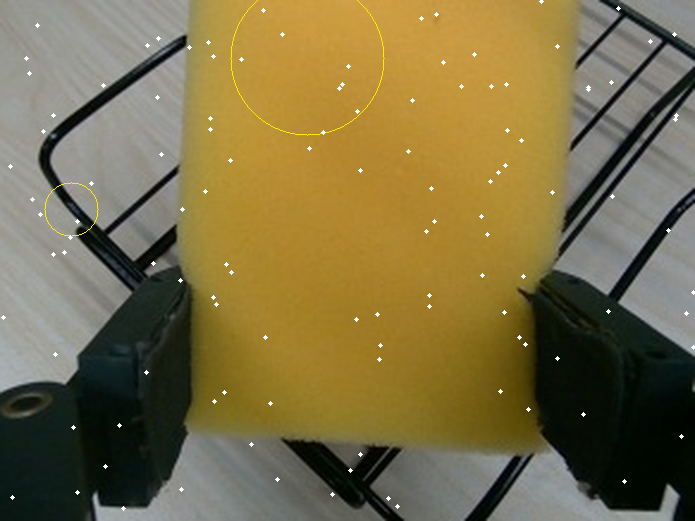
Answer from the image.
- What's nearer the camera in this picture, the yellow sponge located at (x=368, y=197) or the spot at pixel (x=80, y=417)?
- the spot at pixel (x=80, y=417)
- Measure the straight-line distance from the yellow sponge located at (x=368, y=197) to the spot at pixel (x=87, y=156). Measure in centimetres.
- 16 cm
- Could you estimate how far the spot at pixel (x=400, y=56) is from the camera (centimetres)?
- 9 cm
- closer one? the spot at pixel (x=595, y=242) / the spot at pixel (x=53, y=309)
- the spot at pixel (x=53, y=309)
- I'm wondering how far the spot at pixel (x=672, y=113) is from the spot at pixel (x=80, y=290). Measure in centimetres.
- 23 cm
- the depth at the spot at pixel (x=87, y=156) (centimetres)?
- 20 cm
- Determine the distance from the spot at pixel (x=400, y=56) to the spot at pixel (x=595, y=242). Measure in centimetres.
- 15 cm
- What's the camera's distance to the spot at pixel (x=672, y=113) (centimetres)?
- 20 cm
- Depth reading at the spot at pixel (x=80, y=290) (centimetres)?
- 18 cm
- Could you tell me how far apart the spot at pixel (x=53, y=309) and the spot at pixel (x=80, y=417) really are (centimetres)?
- 13 cm
